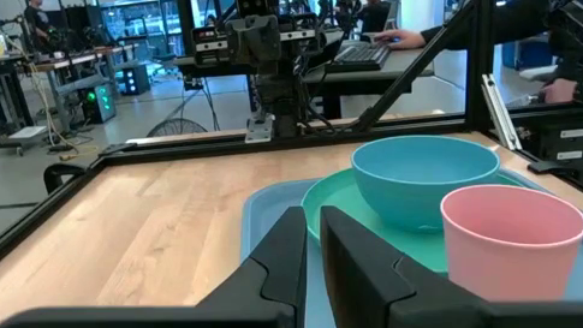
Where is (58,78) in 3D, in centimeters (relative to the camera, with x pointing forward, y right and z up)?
(385.4, -241.1, 88.2)

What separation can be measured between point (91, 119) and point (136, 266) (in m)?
4.49

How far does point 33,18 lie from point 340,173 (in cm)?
432.8

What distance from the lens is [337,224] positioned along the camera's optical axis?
3.67 inches

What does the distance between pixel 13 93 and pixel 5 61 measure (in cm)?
40.1

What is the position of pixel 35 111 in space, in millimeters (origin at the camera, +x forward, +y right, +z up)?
(3935, -2706, 558)

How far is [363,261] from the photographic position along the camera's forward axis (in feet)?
0.24

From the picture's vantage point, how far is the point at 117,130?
4.02 meters

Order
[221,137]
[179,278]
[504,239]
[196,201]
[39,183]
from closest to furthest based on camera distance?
[504,239] → [179,278] → [196,201] → [221,137] → [39,183]

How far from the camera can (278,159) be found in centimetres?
69.8

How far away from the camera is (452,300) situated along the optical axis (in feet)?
0.19

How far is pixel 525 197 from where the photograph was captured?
277 mm

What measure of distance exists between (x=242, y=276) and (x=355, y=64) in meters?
1.07

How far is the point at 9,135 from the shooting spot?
144.97 inches

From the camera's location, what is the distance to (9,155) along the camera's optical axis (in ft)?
11.72

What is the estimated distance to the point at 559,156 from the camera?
74.2 cm

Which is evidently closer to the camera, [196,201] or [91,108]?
[196,201]

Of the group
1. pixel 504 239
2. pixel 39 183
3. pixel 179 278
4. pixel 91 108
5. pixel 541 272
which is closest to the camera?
pixel 541 272

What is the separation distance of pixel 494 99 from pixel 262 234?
1.560ft

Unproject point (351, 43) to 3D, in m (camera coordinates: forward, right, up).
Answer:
(1.383, 0.212, 0.429)

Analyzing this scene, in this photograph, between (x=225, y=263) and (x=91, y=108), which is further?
(x=91, y=108)

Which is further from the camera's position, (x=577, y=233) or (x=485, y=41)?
(x=485, y=41)

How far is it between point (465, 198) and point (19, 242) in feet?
1.76
